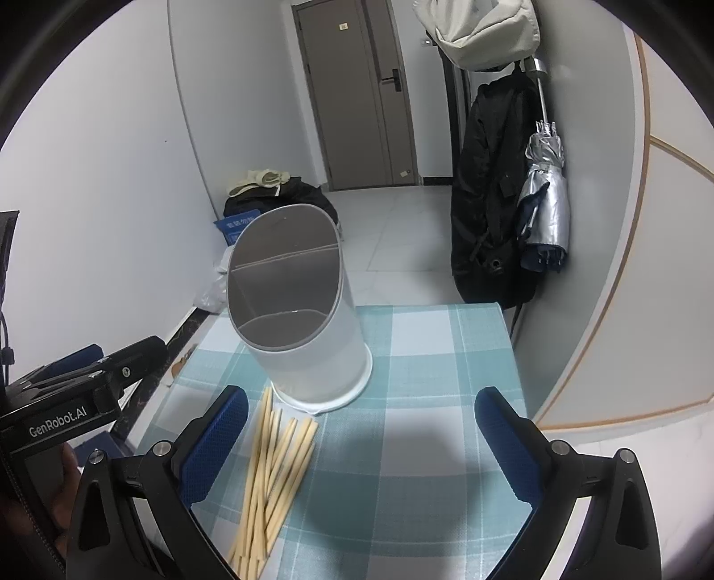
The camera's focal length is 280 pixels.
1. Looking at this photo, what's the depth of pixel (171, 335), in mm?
Close to 981 mm.
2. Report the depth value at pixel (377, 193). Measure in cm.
Its depth is about 220.1 cm.
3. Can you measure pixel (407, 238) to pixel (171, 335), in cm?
Estimated: 128.8 cm.
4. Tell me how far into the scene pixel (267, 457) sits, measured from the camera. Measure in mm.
The camera is 231 mm from pixel (267, 457).
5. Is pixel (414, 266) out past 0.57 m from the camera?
Yes
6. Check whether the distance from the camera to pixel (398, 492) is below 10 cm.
No
